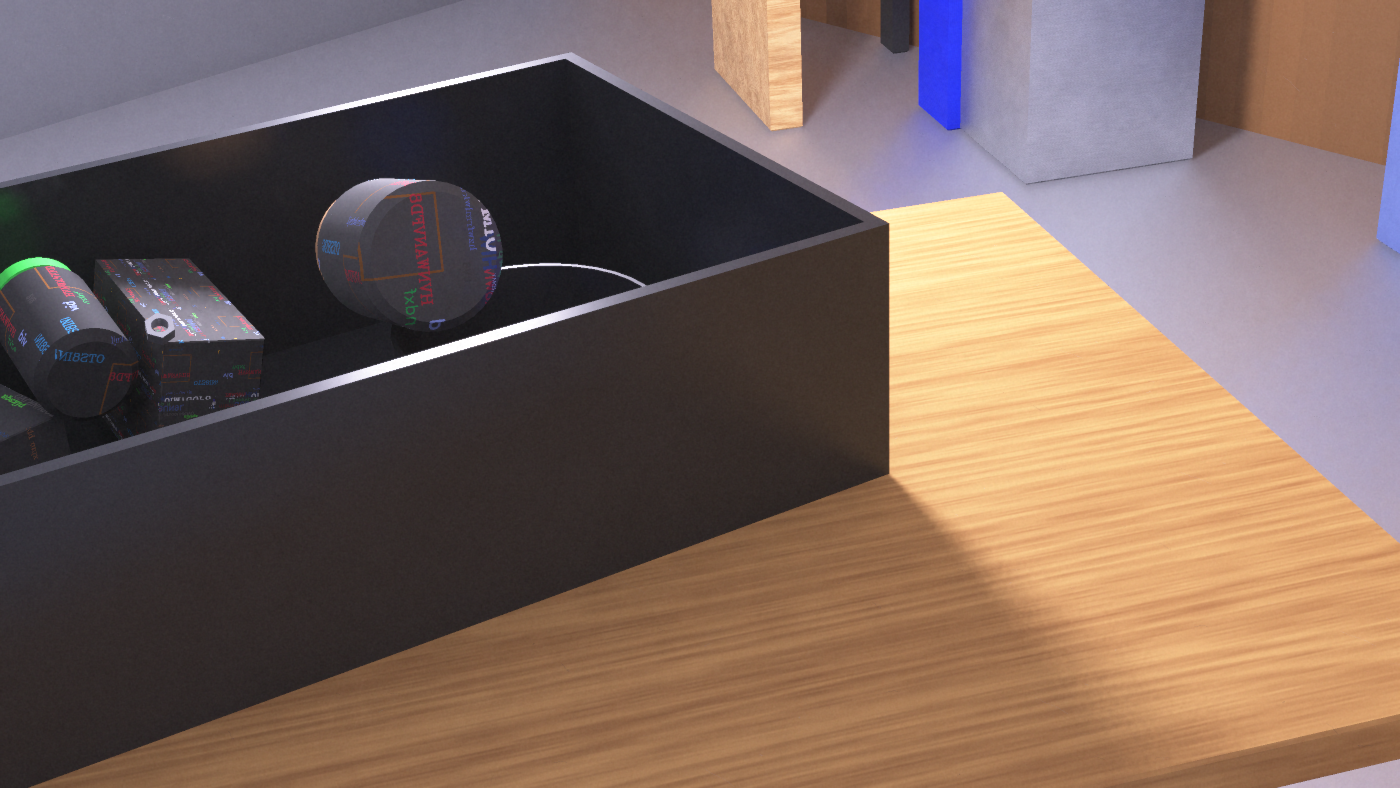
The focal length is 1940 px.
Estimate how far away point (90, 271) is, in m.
1.301
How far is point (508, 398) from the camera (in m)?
1.041
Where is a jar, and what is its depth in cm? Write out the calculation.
Position in the image: (64, 341)
Edges: (18, 370), (103, 307)
Size in the image = √((103 - 18)² + (370 - 307)²) = 106 px
Physical size ≈ 6.1 cm
Depth = focal length × physical size / size in the image = 1940 × 6.1 / 106 = 111.6 cm
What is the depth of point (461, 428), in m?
1.032
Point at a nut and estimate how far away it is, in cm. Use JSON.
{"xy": [156, 322], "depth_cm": 116.9}
